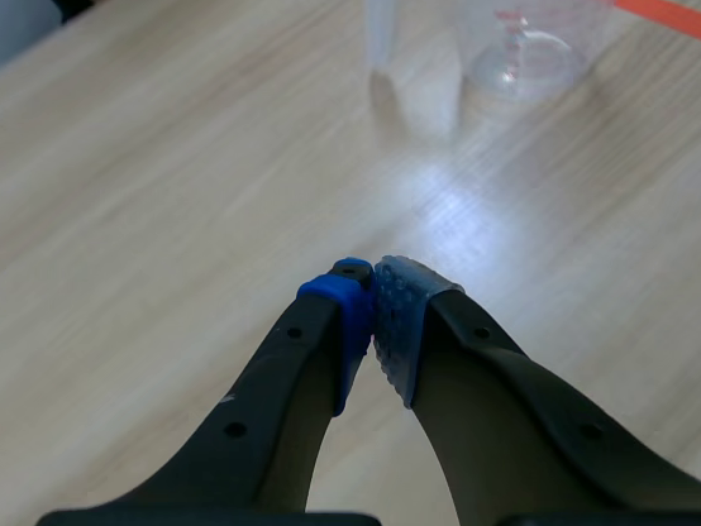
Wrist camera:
- Given the point at (529, 473) and the point at (79, 115), return the one farther from the camera.
- The point at (79, 115), it's more distant.
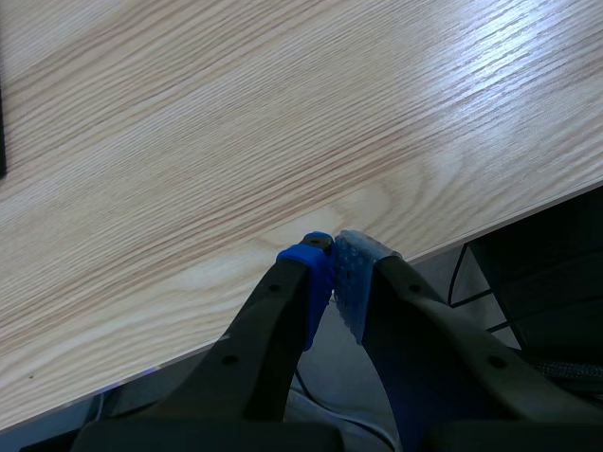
- Given the point at (59, 401) and the point at (1, 246), return the one farther from the camera.
- The point at (1, 246), it's more distant.
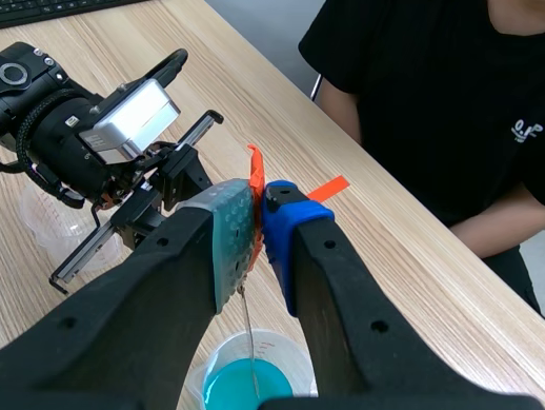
- Given the point at (206, 90) and the point at (192, 269), return the one farther from the camera.
- The point at (206, 90), it's more distant.
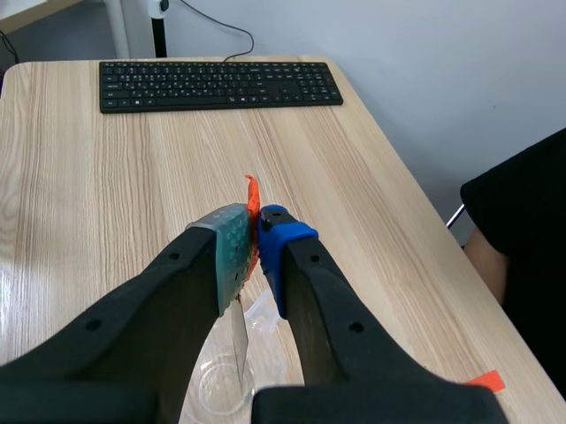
- Given the point at (317, 31) and the point at (162, 177), return the one farther from the camera.
- The point at (317, 31), it's more distant.
